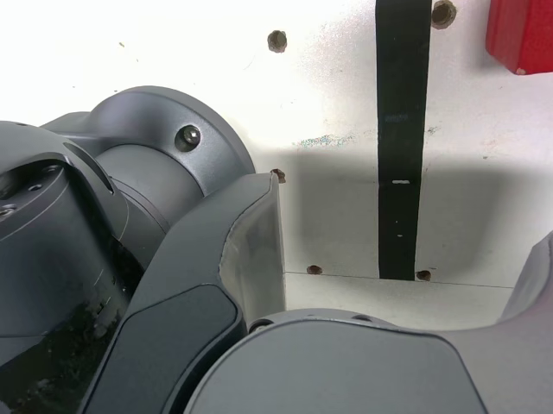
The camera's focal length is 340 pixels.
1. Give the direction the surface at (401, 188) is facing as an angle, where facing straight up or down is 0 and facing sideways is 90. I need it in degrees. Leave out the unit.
0
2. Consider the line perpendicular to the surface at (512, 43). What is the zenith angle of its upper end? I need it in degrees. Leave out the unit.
89
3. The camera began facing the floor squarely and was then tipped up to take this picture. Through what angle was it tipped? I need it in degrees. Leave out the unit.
38
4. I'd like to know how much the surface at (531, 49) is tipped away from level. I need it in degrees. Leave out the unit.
9
